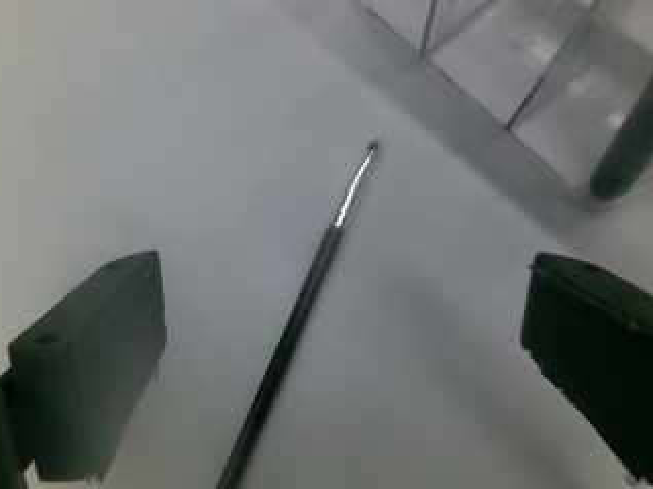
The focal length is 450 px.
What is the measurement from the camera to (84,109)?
0.175 metres

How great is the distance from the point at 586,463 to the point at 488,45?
142mm

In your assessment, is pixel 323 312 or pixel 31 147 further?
pixel 31 147

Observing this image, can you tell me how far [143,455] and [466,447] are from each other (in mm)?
105

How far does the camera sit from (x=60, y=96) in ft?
0.580

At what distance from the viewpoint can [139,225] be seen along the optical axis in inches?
6.38

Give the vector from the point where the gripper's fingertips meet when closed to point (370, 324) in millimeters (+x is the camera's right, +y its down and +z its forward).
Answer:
(12, 21, 36)

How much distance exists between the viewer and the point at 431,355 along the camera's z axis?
14.5 cm

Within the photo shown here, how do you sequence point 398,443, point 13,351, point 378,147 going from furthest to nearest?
point 378,147 > point 398,443 > point 13,351

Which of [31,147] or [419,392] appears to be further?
[31,147]

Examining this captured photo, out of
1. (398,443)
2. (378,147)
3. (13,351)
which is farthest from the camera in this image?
(378,147)

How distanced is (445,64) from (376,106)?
0.096ft

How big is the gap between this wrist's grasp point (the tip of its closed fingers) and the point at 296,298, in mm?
43

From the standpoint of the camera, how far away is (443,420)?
0.141 m

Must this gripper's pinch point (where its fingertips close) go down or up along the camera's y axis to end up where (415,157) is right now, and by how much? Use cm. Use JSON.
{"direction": "up", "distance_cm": 3.7}

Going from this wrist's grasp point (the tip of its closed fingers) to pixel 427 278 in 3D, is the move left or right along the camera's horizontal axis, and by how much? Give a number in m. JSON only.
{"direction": "right", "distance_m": 0.031}

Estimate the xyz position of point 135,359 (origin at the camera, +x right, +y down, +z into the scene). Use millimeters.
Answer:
(-37, 22, 83)

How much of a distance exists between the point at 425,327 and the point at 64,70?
17.7cm

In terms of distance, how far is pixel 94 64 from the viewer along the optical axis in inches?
7.04

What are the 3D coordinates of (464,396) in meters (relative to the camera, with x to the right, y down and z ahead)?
(0.043, 0.048, 0.142)

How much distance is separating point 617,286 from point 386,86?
0.366 feet

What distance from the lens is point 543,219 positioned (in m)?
0.151

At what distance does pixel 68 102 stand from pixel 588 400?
0.654ft

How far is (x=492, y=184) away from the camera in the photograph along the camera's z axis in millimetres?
155

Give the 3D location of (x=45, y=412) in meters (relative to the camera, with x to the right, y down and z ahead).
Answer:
(-0.041, 0.025, 0.063)

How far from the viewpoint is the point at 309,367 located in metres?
0.147
